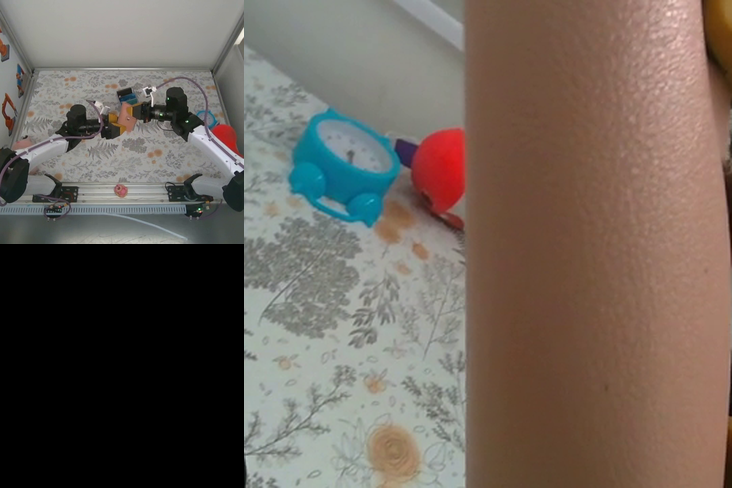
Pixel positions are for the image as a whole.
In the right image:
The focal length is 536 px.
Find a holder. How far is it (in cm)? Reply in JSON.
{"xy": [587, 251], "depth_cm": 5.4}
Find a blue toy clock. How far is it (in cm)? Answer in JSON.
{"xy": [346, 164], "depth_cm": 51.0}
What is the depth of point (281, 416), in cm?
32.7
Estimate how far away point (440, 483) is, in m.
0.358
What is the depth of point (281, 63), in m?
0.766
